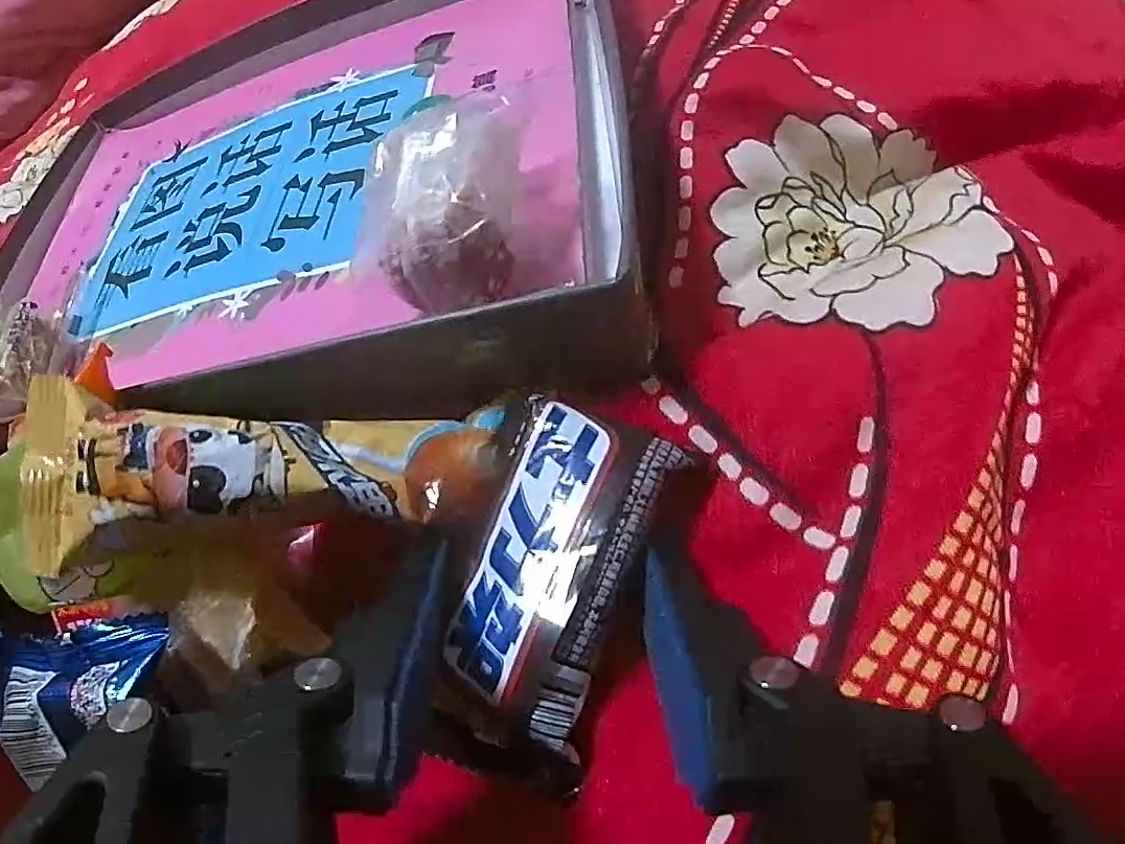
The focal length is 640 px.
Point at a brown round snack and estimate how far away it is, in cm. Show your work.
Position in the image: (453, 260)
Edges: (390, 282), (505, 235)
Size in pixels = √((505 − 390)² + (282 − 235)²) = 124 px
Actual size ≈ 2.7 cm
Depth = focal length × actual size / size in pixels = 640 × 2.7 / 124 = 13.9 cm
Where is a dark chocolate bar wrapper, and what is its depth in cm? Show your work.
Position in the image: (552, 557)
Edges: (463, 564), (610, 617)
Size in pixels = √((610 − 463)² + (617 − 564)²) = 156 px
Actual size ≈ 2.7 cm
Depth = focal length × actual size / size in pixels = 640 × 2.7 / 156 = 11.1 cm
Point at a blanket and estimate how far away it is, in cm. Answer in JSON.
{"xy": [1016, 392], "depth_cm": 10.6}
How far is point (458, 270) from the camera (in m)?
0.133
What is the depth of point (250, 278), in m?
0.191
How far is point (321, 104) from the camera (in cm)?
24.3
